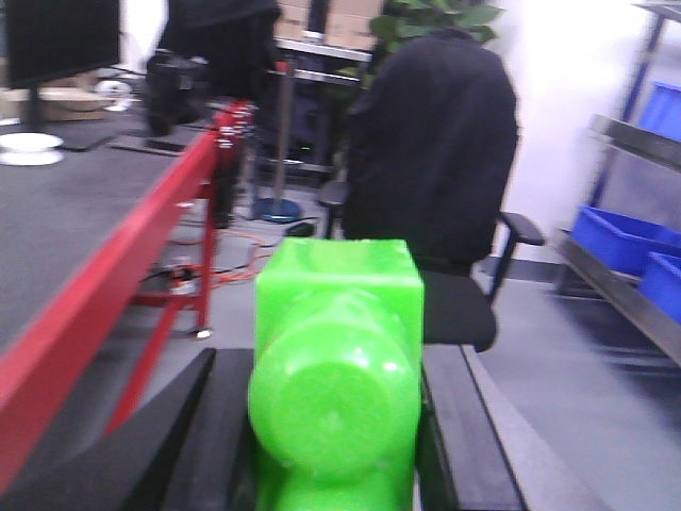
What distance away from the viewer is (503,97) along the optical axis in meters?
1.68

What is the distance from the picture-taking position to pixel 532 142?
241.0cm

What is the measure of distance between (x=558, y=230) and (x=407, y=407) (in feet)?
8.35

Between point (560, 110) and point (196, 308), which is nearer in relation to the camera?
point (196, 308)

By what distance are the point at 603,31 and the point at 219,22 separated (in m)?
1.62

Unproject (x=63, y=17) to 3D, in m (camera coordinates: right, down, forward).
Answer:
(-0.561, -0.456, 1.125)

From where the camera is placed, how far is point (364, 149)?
172.4 centimetres

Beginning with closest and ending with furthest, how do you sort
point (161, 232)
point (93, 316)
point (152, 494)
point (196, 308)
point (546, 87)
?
point (152, 494)
point (93, 316)
point (161, 232)
point (196, 308)
point (546, 87)

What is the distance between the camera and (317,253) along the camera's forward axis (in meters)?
0.11

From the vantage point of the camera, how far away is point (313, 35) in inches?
108.12

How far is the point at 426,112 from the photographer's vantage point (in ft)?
5.54

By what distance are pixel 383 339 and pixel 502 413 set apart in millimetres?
24

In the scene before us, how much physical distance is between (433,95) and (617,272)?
1063 mm

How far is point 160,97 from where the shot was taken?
4.531 ft

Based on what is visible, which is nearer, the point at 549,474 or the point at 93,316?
the point at 549,474

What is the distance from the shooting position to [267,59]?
188.5cm

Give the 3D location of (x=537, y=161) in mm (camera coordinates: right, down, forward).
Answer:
(973, -326, 2436)

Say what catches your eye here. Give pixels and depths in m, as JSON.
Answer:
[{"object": "bright green plastic block", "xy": [335, 319], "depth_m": 0.088}]
